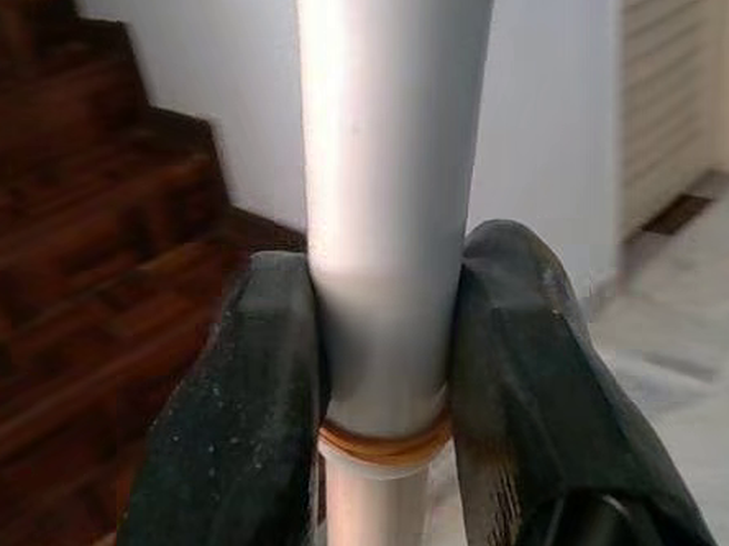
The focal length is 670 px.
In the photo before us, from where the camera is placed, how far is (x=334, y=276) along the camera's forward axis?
0.08 metres

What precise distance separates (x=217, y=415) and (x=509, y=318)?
3.5 cm

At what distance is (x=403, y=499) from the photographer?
4.34 inches

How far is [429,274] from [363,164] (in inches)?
0.67

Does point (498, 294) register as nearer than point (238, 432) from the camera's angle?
No

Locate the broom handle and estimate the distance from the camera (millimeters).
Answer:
(391,164), 74 millimeters

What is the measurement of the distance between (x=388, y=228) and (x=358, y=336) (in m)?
0.02

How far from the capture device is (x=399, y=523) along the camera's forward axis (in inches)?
4.57

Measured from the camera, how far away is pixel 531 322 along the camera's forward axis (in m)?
0.08

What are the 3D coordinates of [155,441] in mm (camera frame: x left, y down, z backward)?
(20, 16, -65)

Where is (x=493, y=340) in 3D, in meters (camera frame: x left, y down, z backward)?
(-0.014, 0.008, -0.076)

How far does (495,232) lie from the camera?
11.1cm

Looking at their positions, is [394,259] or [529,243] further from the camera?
[529,243]

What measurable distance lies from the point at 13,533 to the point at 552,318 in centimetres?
104.2

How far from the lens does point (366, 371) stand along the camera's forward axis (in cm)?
9.0

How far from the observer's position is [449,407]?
99 millimetres

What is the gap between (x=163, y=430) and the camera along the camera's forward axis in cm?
6.6

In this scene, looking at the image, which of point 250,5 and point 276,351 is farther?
point 250,5
